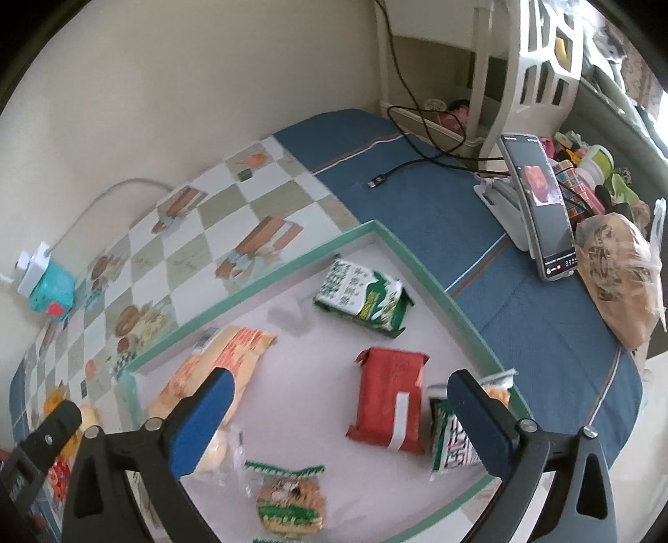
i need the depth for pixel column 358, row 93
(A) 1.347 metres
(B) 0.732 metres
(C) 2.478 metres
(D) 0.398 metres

D

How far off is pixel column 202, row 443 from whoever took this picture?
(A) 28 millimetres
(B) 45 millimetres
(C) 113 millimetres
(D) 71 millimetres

D

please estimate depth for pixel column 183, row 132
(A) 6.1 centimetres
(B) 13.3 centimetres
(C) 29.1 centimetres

C

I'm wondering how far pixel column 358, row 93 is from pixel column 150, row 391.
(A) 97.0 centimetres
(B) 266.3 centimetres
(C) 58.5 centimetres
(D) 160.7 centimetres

C

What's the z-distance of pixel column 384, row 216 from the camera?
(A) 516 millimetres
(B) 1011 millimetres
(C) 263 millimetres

C

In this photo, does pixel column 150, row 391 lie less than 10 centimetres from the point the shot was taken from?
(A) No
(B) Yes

A

